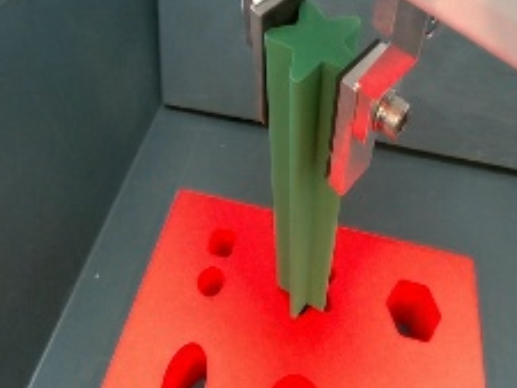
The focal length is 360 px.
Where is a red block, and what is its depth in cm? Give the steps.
Location: (391, 379)
Edges: (120, 344), (479, 344)
Size in pixels = 479 - 120 = 359 px
True size ≈ 23.0 cm
Distance = focal length · true size / size in pixels = 360 · 23.0 / 359 = 23.1 cm
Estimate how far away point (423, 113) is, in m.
0.364
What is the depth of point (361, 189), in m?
0.355
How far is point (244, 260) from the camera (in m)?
0.259
